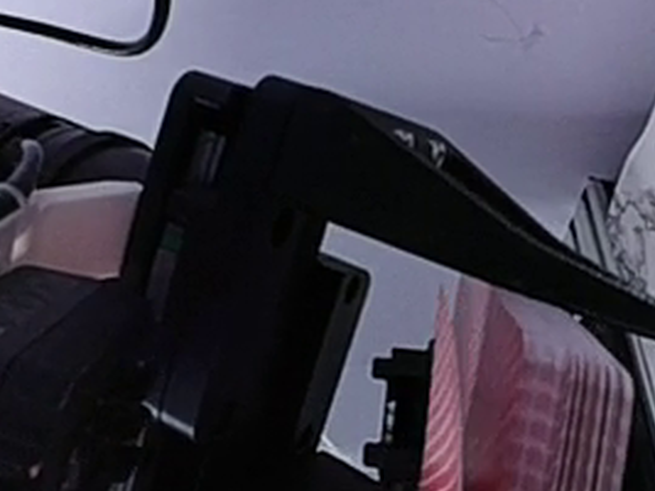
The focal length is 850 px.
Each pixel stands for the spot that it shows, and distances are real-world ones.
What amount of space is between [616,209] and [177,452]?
1.470ft

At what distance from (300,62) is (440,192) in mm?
450

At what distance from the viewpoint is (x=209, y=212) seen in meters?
0.155

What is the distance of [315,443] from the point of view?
217 mm

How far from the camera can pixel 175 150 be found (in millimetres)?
159

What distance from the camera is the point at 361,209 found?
0.485 ft

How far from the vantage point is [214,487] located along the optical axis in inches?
7.15

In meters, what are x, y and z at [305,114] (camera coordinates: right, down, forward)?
(-0.004, -0.023, 0.148)

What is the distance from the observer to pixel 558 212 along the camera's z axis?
646 mm

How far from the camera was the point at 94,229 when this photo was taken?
152 millimetres

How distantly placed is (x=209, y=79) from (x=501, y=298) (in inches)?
2.69

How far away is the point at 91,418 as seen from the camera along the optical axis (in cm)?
10.4

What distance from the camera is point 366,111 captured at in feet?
0.506

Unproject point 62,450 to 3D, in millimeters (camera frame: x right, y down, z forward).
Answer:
(-30, 22, 89)

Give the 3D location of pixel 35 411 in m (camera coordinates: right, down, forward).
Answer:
(-0.031, 0.017, 0.084)
